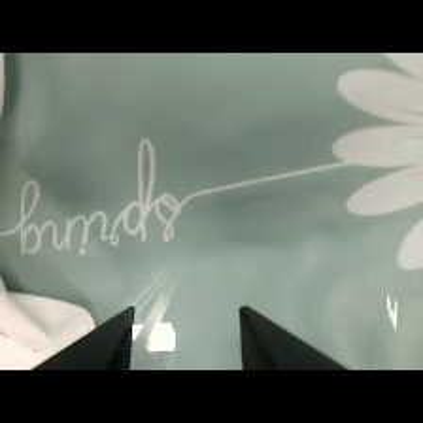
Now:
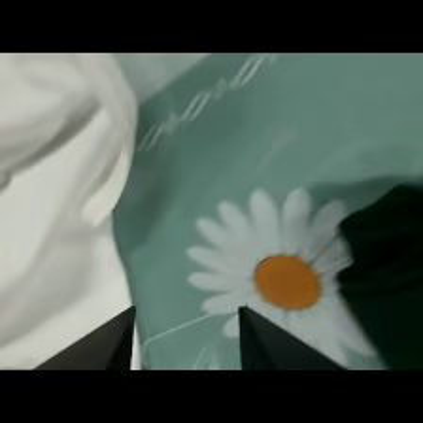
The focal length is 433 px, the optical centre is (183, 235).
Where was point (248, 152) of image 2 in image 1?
out of view
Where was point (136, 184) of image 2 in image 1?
out of view
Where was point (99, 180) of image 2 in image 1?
out of view
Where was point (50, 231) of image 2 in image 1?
out of view
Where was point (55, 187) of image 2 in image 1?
out of view
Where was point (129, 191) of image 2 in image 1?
out of view
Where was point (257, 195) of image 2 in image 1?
out of view
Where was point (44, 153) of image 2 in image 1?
out of view
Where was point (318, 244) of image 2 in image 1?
out of view
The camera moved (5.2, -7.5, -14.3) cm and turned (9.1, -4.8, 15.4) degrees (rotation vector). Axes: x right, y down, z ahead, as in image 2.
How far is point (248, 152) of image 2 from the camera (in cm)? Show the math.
Match in image 1: out of view, so can't triangulate
Estimated depth ≈ 26.1 cm
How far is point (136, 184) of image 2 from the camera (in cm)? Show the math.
Match in image 1: out of view, so can't triangulate
Estimated depth ≈ 29.2 cm
